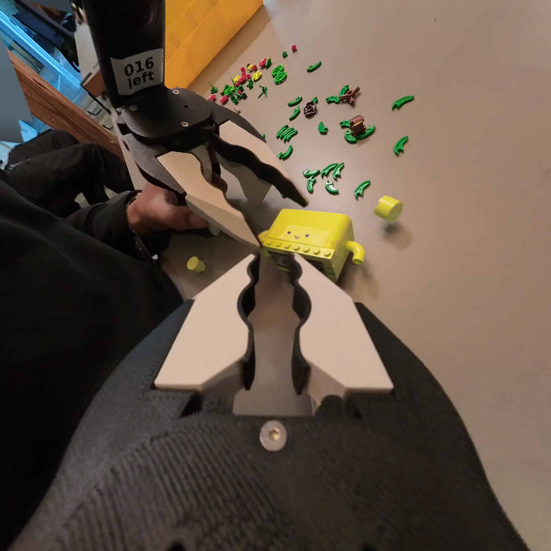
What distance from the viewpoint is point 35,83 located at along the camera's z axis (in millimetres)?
1266

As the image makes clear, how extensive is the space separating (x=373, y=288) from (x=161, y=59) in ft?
0.788

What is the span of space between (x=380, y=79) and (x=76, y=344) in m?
0.377

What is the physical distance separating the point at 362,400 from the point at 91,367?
0.659 ft

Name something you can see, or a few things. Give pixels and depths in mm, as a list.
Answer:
- yellow bin (208, 29): 422 mm

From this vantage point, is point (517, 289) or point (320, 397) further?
point (517, 289)

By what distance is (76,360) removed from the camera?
0.172 meters

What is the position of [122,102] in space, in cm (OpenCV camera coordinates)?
(-12.5, -14.2, 18.9)

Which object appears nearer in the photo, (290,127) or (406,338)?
(406,338)

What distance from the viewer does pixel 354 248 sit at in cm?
16.6

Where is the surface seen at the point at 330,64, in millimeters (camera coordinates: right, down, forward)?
(69, -264, 290)

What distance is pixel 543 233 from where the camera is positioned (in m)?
0.142

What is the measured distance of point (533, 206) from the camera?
0.489ft

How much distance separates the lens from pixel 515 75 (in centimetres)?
18.2

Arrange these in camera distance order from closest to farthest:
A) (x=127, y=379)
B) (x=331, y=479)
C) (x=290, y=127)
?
(x=331, y=479) < (x=127, y=379) < (x=290, y=127)

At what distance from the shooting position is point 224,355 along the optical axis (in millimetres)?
72

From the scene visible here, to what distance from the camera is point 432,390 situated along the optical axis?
0.062 metres

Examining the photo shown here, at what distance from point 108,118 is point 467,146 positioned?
3.867m
